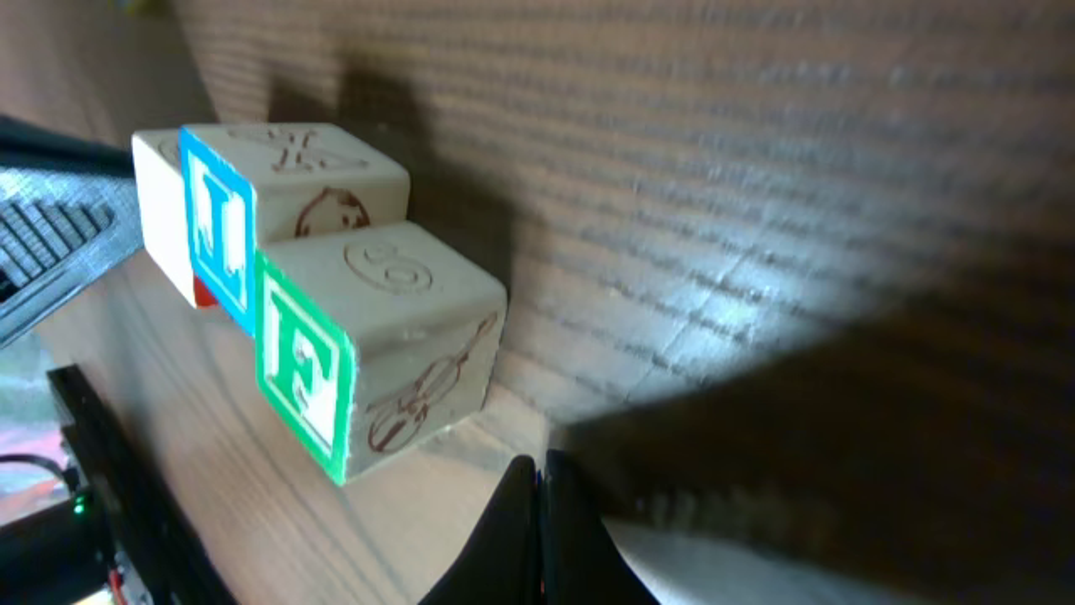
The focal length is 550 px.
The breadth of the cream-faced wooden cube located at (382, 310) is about 44mm.
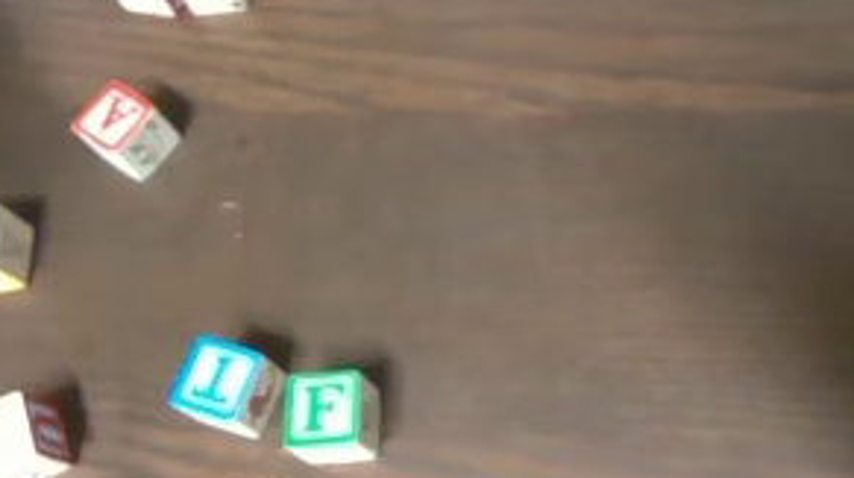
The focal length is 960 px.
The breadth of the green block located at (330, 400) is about 35mm.
